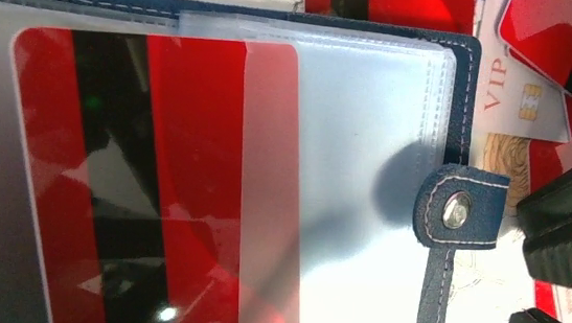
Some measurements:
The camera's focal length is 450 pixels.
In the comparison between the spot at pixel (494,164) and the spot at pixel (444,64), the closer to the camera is the spot at pixel (444,64).
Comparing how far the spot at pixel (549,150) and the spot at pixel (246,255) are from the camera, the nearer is the spot at pixel (246,255).
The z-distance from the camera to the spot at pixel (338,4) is 10.8cm.
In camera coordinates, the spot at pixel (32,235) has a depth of 8.6cm.
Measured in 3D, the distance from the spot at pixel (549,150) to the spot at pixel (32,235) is 15.2cm.
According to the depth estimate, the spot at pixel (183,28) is 9.2cm from the camera.
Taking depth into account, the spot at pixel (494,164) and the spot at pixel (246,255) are 9.4cm apart.
